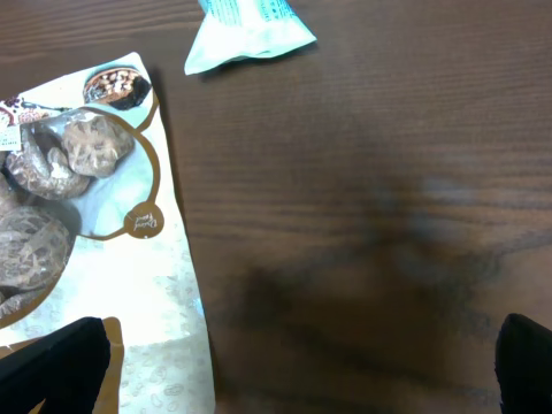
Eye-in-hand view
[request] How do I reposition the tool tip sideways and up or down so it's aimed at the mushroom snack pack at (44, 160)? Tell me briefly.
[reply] 138 millimeters to the left and 2 millimeters up should do it.
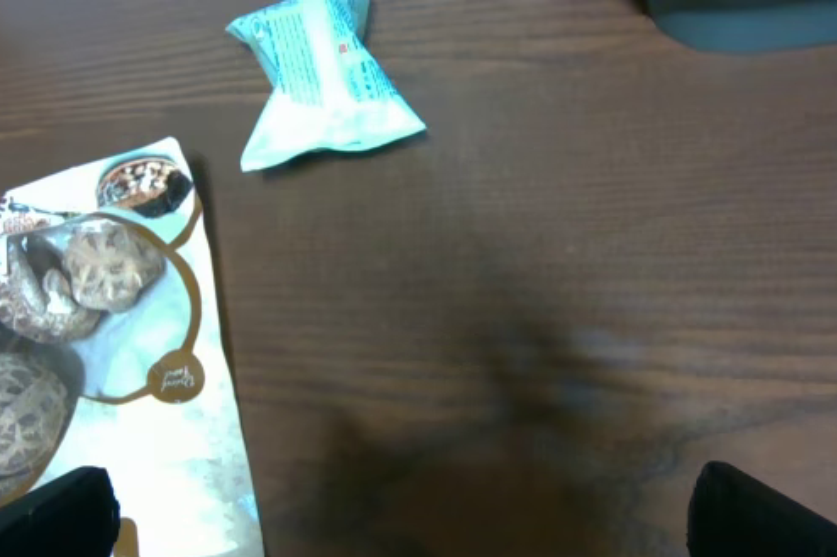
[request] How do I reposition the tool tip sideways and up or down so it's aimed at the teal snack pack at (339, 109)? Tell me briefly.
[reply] 16 millimeters to the left and 42 millimeters up should do it.
